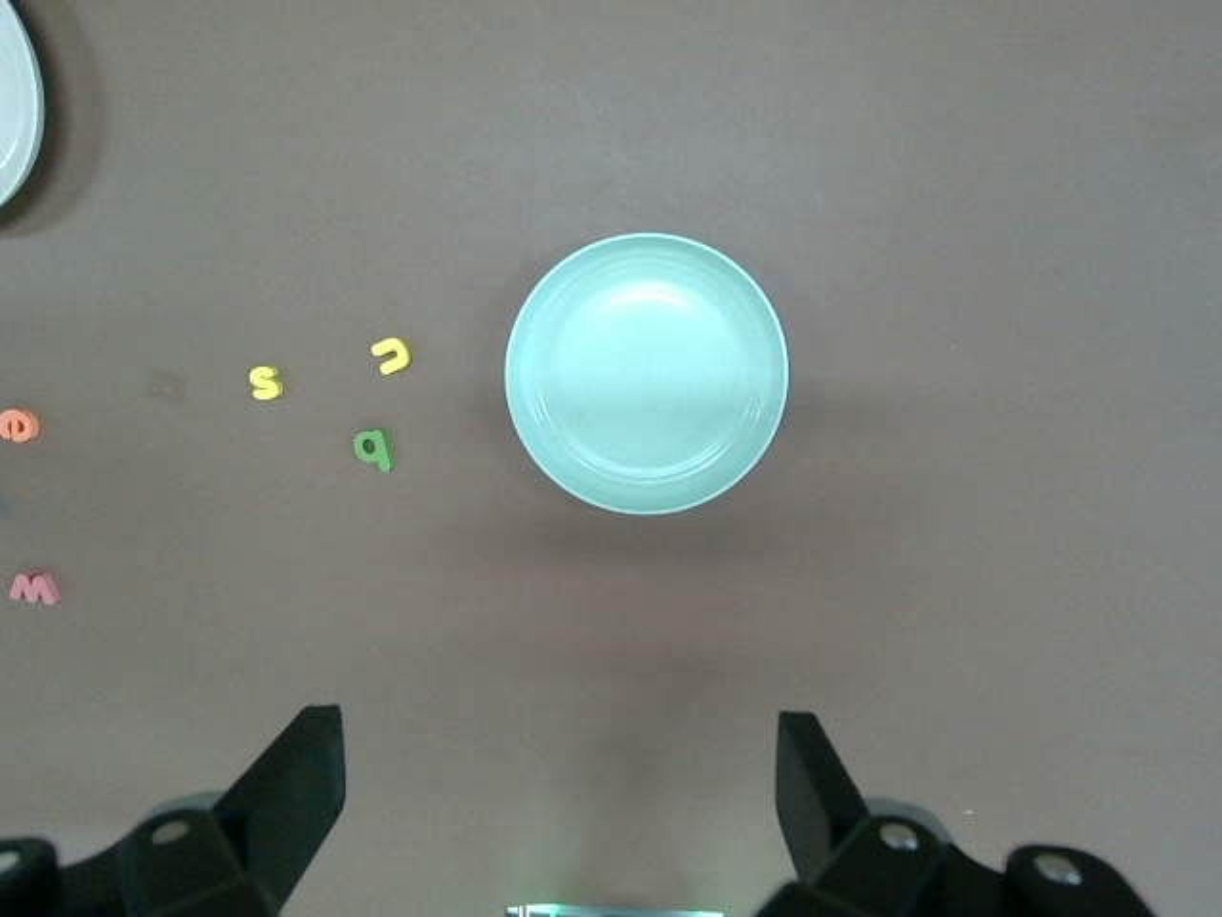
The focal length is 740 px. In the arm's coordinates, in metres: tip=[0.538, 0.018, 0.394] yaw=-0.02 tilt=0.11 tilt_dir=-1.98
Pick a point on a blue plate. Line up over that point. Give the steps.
Blue plate: pixel (646, 363)
Going straight down, the gripper lands at: (619, 425)
Error right in the picture ≈ 0.020 m
Error up in the picture ≈ 0.044 m
Picture right, in the arm's axes = (cos(yaw), sin(yaw)) = (cos(-0.02), sin(-0.02)) = (1.000, -0.020)
Picture up, in the arm's axes = (-sin(yaw), cos(yaw)) = (0.020, 1.000)
Move = error right · picture right + error up · picture up = 0.020 · (1.000, -0.020) + 0.044 · (0.020, 1.000) = (0.021, 0.044) m
Target = tip + move = (0.538, 0.018) + (0.021, 0.044) = (0.559, 0.062) m
Distance to move = √(0.021² + 0.044²) = 0.049 m
Lined up to begin with (within 0.02 m)? 0.049 ≥ 0.02, so no
